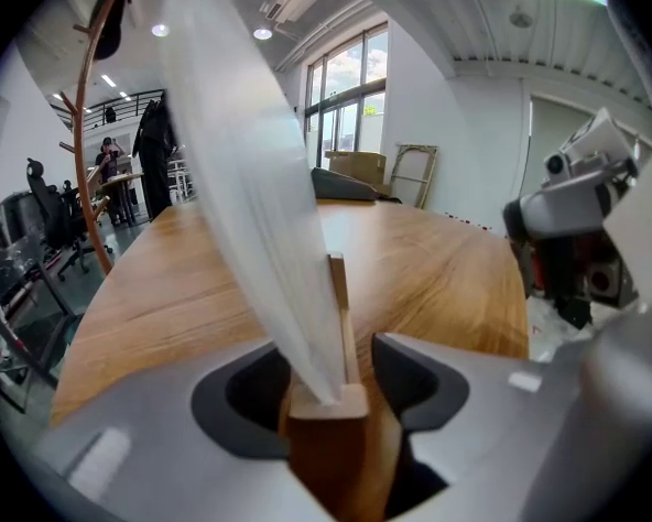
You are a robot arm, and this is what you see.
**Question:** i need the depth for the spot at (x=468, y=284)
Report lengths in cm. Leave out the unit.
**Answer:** 18.7

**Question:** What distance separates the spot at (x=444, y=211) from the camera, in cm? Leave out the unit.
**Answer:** 207.0

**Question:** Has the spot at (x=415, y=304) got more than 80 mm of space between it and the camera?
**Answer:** Yes.

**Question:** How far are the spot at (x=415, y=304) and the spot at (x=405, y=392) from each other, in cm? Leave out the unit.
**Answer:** 10.2

